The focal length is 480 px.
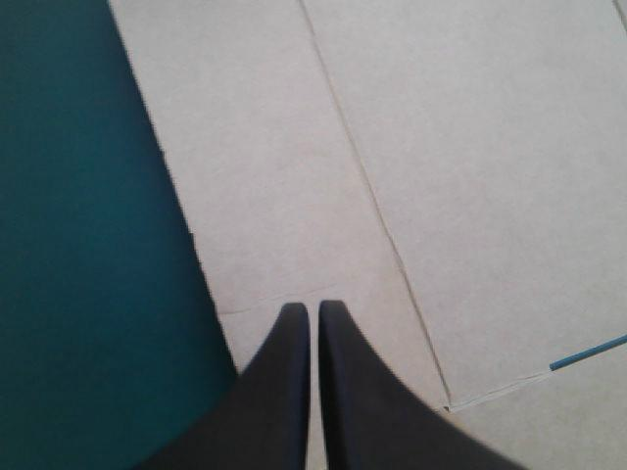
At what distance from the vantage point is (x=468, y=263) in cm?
26.9

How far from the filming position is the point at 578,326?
26.9 cm

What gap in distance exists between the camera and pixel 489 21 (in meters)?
0.291

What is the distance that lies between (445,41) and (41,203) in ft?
0.799

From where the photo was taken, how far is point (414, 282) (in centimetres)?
26.6

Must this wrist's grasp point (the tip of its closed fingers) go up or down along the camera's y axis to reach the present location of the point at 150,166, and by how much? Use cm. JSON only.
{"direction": "up", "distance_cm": 5.6}

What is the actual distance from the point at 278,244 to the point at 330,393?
0.177m

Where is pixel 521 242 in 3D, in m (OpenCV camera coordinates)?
(0.119, 0.018, 0.273)

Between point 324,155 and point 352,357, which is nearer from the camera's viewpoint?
point 352,357

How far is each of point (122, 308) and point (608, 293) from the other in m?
0.265

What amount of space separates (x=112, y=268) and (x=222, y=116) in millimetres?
102

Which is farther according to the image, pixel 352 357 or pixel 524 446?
pixel 524 446

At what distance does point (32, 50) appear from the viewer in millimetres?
271

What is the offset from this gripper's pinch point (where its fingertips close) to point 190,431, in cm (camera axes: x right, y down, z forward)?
(-1.8, -0.1, -5.3)

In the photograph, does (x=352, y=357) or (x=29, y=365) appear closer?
(x=352, y=357)

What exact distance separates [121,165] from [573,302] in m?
0.259

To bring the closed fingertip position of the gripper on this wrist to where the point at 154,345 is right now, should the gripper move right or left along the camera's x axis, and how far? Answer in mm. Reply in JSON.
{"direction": "left", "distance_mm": 82}

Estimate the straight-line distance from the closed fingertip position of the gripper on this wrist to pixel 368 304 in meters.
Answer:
0.148

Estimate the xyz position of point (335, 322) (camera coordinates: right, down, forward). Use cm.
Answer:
(0.5, 2.4, 10.2)

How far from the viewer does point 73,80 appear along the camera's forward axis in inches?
10.65

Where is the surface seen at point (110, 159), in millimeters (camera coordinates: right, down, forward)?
(-109, -28, 266)

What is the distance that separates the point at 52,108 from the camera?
0.878 feet

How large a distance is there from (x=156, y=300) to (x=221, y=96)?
11.8cm

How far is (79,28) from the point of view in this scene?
27.5 cm

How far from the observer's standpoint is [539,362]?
0.869 feet
